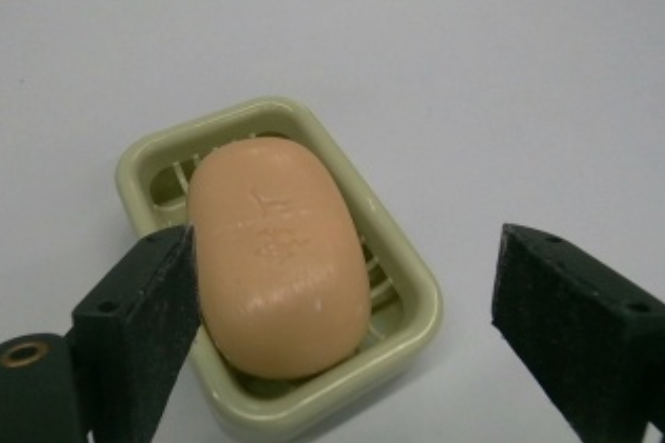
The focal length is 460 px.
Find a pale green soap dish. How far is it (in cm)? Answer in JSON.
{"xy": [264, 410], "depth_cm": 13.4}
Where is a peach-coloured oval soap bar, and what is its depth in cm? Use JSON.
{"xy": [283, 281], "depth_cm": 14.4}
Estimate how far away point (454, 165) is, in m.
0.226
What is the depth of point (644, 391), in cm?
6.9
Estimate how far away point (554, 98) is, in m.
0.254
